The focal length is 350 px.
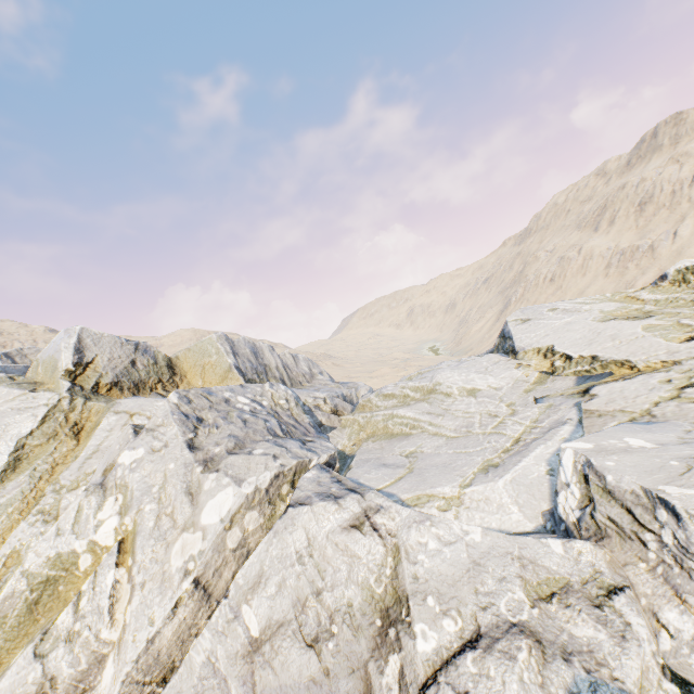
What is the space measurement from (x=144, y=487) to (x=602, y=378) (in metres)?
11.9

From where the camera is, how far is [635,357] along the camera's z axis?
9.22m

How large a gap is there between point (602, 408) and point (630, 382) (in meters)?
1.09

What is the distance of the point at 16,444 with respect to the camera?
1276cm

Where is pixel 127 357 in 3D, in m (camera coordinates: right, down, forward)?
(-10.80, 0.51, 17.06)

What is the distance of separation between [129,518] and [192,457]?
5.30ft

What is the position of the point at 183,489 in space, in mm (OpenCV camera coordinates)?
(-3382, 2955, 7191)

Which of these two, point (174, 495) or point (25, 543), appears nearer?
point (174, 495)

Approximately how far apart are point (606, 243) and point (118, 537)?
7904cm

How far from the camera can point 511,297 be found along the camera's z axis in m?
77.6

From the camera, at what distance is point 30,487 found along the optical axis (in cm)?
1219

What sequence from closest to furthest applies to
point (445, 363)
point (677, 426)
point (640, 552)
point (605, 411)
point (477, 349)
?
point (640, 552) < point (677, 426) < point (605, 411) < point (445, 363) < point (477, 349)

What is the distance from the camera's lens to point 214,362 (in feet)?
62.1

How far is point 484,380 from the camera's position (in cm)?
1225

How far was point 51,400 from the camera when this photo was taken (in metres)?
13.8

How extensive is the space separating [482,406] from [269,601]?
8029 millimetres

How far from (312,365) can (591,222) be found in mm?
79407

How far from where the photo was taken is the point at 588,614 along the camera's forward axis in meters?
3.98

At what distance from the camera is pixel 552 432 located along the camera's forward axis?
322 inches

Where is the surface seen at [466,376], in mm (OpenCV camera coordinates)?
(4430, 1102, 12828)

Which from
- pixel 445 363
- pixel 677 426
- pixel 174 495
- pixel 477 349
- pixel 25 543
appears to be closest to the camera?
pixel 677 426

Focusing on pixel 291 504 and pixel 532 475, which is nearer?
pixel 291 504

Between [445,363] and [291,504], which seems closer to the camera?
[291,504]
